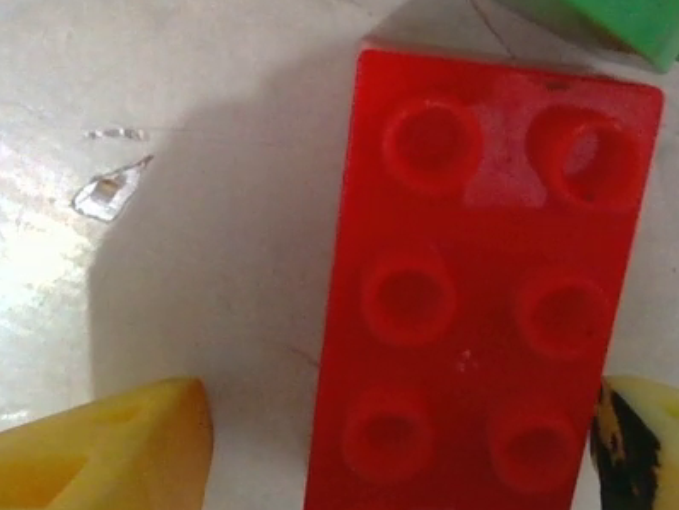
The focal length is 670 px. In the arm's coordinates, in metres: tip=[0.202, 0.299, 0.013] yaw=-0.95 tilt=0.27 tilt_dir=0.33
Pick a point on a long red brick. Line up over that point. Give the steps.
Long red brick: at (481, 326)
Where the gripper would land: (398, 411)
Error right in the image ≈ 0.009 m
Error up in the image ≈ 0.019 m
Image right, in the arm's axes = (cos(yaw), sin(yaw)) = (cos(-0.95), sin(-0.95)) = (0.582, -0.813)
Image up, in the arm's axes = (-sin(yaw), cos(yaw)) = (0.813, 0.582)
Move = error right * image right + error up * image up = 0.009 * (0.582, -0.813) + 0.019 * (0.813, 0.582) = (0.021, 0.004) m
Goal = tip + move = (0.202, 0.299) + (0.021, 0.004) = (0.223, 0.303) m
Distance to move = sqrt(0.021^2 + 0.004^2) = 0.021 m
Lined up already (within 0.02 m)? 0.021 >= 0.02, so no
